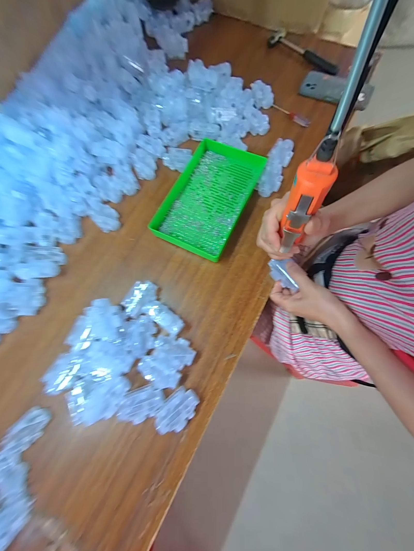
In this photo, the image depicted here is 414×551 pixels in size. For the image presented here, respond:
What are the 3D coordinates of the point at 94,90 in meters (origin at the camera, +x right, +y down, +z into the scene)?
(-0.256, -0.419, 0.463)

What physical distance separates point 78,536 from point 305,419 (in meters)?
0.996

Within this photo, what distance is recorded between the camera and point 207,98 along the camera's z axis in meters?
0.489

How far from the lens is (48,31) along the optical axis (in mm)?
514

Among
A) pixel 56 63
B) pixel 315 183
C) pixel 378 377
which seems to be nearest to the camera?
pixel 315 183

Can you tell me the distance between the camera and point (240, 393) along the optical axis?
94.6cm

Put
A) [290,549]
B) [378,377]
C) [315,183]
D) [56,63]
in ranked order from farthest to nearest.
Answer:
[290,549] > [56,63] > [378,377] > [315,183]

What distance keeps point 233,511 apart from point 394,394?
3.118ft

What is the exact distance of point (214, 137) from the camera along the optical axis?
467 millimetres

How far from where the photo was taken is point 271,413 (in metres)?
0.951

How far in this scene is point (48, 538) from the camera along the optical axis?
296 mm

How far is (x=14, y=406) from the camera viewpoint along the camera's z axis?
0.346 metres

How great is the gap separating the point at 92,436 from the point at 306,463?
104.5 cm

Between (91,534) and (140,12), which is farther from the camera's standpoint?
(140,12)

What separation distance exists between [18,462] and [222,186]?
0.595 m

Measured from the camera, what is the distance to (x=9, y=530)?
292 mm

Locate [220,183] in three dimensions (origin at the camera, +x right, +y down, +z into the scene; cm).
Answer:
(3.0, -19.8, 44.0)

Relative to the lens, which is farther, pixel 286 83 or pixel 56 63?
pixel 286 83

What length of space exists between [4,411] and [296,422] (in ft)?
3.583

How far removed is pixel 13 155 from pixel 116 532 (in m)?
0.666

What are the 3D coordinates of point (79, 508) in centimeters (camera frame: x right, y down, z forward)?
(-19.1, 34.9, 30.6)

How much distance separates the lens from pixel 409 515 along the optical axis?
951 mm
